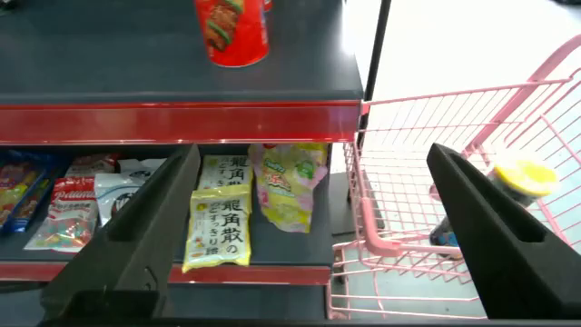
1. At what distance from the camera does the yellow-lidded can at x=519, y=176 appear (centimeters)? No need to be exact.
The camera is 35 cm from the yellow-lidded can at x=519, y=176.
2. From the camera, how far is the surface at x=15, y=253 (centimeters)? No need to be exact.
57 cm from the camera.
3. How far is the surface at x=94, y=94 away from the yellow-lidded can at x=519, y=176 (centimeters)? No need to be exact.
About 46 cm apart.
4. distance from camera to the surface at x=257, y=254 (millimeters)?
It's about 567 mm away.
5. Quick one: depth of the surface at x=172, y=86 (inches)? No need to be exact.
That's 11 in.
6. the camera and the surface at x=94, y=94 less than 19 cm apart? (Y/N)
N
